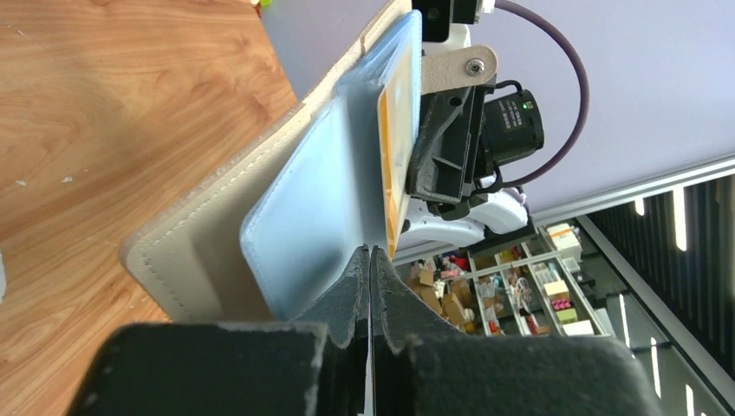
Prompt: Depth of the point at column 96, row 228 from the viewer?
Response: 24.8 centimeters

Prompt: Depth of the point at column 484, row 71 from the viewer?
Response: 20.1 centimeters

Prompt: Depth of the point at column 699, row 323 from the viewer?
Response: 369.0 centimeters

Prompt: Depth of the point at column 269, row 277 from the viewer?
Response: 8.5 centimeters

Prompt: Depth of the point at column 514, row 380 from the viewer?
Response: 3.2 centimeters

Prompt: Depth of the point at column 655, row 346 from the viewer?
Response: 400.8 centimeters

